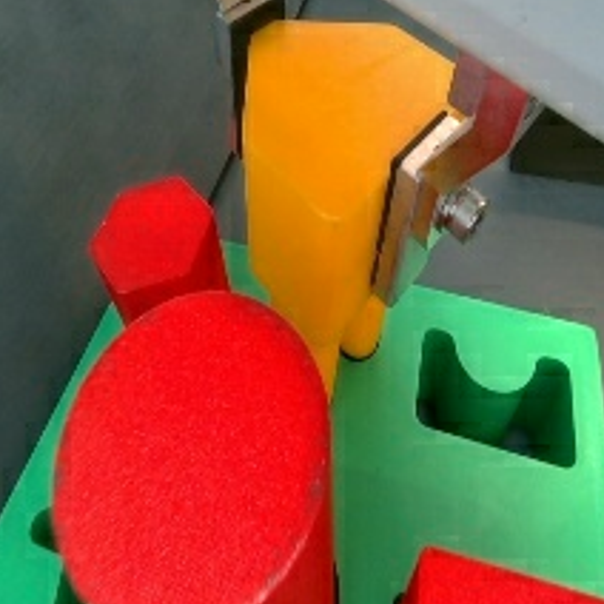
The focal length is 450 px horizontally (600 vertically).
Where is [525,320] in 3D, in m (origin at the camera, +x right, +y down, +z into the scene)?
(0.103, 0.006, 0.208)

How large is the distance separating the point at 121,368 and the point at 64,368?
17.6cm

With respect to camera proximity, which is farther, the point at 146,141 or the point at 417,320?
the point at 146,141

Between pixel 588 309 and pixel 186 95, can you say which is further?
pixel 186 95

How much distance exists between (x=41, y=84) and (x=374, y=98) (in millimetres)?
224

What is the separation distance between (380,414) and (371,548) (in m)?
0.04

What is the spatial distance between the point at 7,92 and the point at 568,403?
305 millimetres

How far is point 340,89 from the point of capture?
124mm

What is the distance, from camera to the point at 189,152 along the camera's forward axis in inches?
12.61

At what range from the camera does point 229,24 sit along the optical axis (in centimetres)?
13.0

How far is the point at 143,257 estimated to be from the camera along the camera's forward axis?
0.561ft

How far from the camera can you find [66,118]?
0.856 feet

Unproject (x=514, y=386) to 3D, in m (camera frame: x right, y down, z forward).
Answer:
(0.091, 0.027, 0.192)

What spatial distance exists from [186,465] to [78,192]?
22.4 cm

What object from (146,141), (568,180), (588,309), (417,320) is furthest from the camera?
(568,180)

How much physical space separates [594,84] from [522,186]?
0.29 m

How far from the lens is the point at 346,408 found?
7.57 inches

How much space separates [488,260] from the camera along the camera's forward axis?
0.956 ft

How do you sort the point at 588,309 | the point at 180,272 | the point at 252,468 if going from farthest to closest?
1. the point at 588,309
2. the point at 180,272
3. the point at 252,468

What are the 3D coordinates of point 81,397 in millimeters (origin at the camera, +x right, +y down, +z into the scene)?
(-42, 14, 83)

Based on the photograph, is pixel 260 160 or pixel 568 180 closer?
pixel 260 160

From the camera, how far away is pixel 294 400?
8.1 cm

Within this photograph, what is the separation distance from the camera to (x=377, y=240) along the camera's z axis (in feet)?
0.40
